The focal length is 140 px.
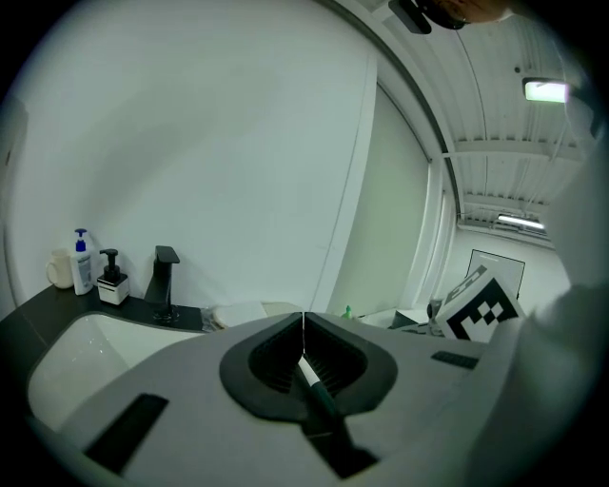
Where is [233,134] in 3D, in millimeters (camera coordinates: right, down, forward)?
(-195, -304, 320)

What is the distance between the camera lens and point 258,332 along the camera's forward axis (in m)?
0.072

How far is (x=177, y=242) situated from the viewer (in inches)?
12.11

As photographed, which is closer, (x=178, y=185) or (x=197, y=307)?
(x=178, y=185)

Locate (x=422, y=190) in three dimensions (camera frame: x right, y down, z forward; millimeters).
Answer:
(1479, -653, 1413)

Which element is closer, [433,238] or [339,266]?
[339,266]

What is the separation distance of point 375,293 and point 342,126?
4.014ft

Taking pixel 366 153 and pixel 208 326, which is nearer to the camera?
pixel 208 326

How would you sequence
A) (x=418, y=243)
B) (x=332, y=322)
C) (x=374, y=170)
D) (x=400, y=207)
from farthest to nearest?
(x=418, y=243), (x=400, y=207), (x=374, y=170), (x=332, y=322)

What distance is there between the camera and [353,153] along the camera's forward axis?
531mm

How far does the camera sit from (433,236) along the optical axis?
142.9cm

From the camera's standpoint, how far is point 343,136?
49.4 centimetres

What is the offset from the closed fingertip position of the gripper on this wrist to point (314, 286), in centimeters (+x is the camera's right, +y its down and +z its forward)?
(3.6, 12.0, 44.4)

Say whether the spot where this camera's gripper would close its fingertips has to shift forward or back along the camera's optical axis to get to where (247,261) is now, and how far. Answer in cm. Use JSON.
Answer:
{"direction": "forward", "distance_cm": 30.3}

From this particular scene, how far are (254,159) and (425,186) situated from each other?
2.122m

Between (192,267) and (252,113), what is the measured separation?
48.1cm

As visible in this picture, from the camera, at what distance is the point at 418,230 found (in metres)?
1.462

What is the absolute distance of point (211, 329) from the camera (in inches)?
11.65

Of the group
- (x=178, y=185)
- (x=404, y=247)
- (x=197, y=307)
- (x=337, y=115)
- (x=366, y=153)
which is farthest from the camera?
(x=404, y=247)

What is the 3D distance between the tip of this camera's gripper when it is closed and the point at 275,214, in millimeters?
360

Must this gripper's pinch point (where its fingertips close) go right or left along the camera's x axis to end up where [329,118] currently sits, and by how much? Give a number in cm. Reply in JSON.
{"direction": "right", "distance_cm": 9.4}

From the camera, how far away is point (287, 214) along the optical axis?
0.447 metres

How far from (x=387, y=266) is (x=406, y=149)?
118.9 cm

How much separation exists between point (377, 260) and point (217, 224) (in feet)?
3.539

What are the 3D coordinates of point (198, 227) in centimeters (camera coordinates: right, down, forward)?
(-27.8, -4.1, 33.0)

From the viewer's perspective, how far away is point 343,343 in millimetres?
64

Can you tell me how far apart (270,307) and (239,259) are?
0.606 feet
